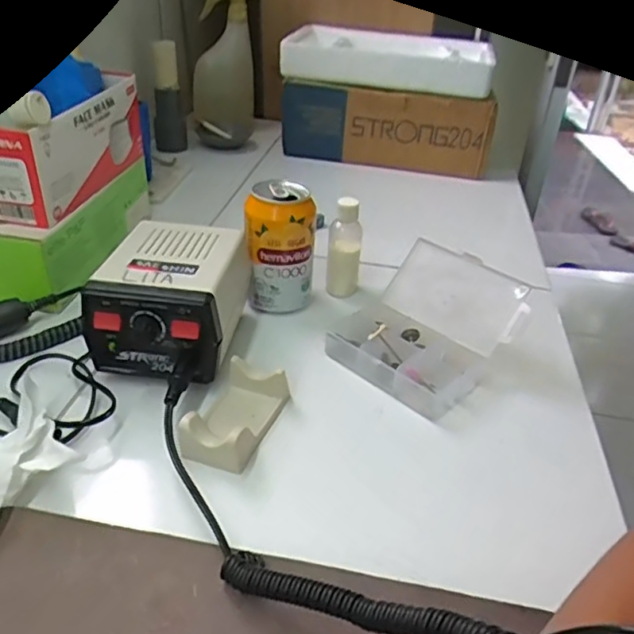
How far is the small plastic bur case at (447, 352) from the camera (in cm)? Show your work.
Edges: (479, 258), (378, 388)
Physical span ≈ 14.2 cm
Span in the image = √((479 - 378)² + (388 - 258)²) = 165 px
Focal length ≈ 590 px
Depth = focal length · physical span / span in the image = 590 · 14.2 / 165 = 50.8 cm
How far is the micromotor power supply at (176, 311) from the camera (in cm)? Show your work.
Edges: (81, 301), (246, 301)
Physical span ≈ 13.6 cm
Span in the image = 246 - 81 = 165 px
Depth = focal length · physical span / span in the image = 590 · 13.6 / 165 = 48.6 cm
